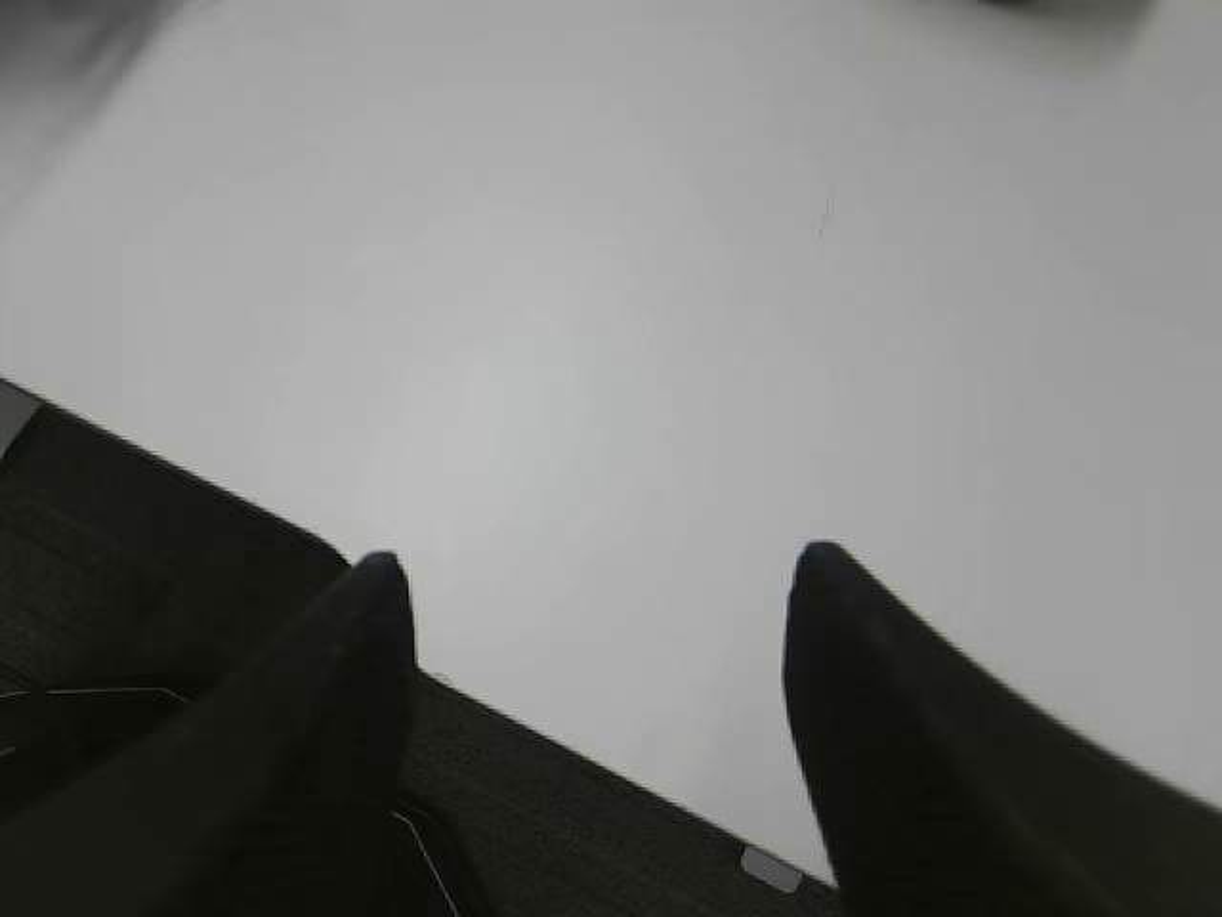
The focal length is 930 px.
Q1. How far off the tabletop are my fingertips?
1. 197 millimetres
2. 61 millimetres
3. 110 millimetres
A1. 1

